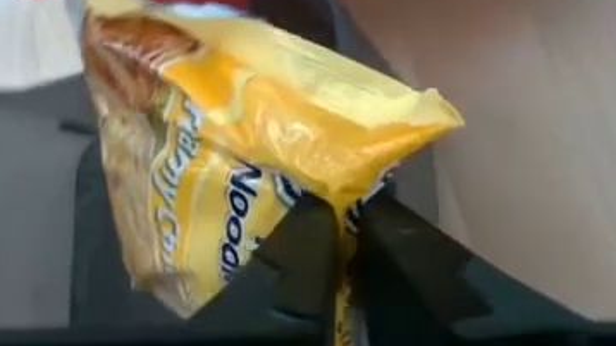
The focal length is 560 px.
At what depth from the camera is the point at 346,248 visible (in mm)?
94

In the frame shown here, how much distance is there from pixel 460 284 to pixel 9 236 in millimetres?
277

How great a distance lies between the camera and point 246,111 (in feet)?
0.333

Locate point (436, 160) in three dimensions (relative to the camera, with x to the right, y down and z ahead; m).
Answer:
(0.048, -0.005, 0.210)

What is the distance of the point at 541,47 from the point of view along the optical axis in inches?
7.89

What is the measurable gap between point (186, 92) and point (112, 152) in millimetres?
35

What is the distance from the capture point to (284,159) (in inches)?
3.71

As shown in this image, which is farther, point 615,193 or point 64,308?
point 64,308

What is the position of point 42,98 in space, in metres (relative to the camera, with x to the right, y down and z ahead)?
(-0.141, -0.040, 0.290)

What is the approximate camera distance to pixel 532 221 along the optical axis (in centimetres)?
19.6

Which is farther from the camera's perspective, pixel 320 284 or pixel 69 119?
pixel 69 119

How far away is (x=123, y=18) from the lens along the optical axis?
12.6 centimetres

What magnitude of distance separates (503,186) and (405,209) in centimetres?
11.5

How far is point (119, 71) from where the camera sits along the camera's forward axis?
0.124 meters

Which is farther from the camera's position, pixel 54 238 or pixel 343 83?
pixel 54 238

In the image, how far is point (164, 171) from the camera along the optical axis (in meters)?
0.117

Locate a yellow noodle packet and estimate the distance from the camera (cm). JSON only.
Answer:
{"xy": [250, 147], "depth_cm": 9.9}

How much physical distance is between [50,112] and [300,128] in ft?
0.768
